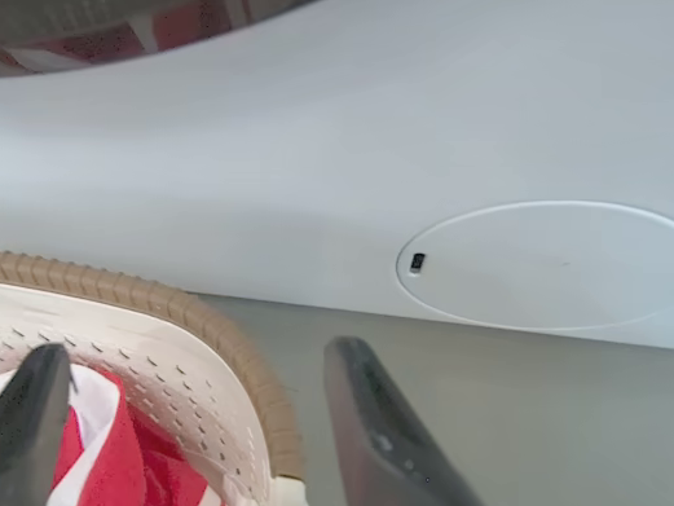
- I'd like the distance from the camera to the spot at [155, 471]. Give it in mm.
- ~273 millimeters
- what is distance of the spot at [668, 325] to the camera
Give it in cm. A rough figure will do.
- ~33 centimeters
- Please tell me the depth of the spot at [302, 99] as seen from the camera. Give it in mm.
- ~232 millimeters
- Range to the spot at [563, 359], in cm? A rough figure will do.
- ~34 centimeters
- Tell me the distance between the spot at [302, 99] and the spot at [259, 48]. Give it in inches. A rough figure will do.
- ~1 inch
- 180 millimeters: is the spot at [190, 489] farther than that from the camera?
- Yes
